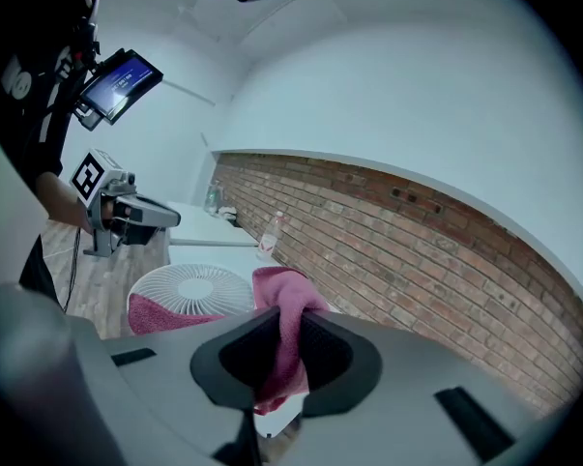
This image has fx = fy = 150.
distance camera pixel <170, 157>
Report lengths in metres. 1.57 metres.
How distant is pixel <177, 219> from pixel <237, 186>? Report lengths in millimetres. 1381 millimetres.
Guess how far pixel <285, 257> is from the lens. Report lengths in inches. 36 inches.
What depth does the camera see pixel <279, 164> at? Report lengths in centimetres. 106 centimetres.
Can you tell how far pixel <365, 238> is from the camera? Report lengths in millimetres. 635 millimetres.
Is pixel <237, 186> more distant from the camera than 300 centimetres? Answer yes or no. No.
